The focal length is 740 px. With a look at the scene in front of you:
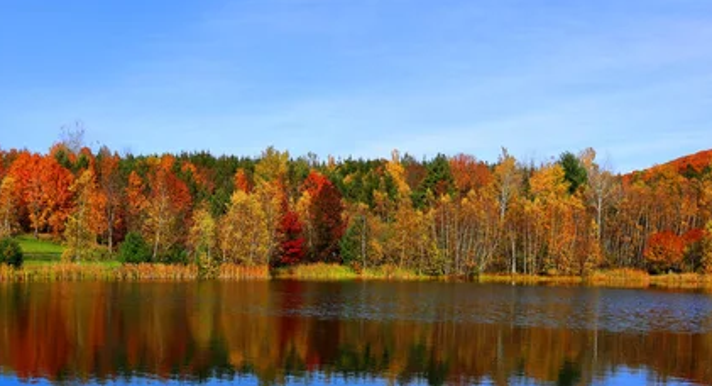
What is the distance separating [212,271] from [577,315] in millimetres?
36502

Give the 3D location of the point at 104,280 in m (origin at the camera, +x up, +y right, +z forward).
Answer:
(-6.81, -19.72, 57.22)

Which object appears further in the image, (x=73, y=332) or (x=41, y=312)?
(x=41, y=312)

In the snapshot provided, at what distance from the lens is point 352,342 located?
92.7ft

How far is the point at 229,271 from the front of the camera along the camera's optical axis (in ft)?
219

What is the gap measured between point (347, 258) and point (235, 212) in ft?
45.6

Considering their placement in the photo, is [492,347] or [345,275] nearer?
[492,347]

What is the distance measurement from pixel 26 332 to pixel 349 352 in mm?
12289

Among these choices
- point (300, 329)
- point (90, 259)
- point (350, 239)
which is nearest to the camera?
point (300, 329)

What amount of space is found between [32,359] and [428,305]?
25610 mm

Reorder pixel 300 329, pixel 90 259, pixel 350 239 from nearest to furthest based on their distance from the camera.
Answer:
pixel 300 329, pixel 90 259, pixel 350 239

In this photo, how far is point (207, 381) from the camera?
2046 cm

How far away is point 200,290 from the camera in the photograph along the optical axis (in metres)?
50.7

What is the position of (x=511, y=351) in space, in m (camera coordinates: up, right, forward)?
(-5.79, 5.69, 27.11)

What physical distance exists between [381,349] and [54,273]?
38508 mm

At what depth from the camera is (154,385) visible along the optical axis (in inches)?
774

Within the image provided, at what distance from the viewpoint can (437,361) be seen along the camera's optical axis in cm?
2468

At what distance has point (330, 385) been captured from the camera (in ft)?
67.4

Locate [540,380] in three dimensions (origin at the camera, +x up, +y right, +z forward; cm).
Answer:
(-557, 549, 2206)

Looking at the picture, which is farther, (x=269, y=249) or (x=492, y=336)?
(x=269, y=249)

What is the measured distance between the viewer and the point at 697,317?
3929 cm

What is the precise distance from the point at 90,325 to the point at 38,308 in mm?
6728

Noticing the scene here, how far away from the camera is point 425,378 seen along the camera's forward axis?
2189 cm
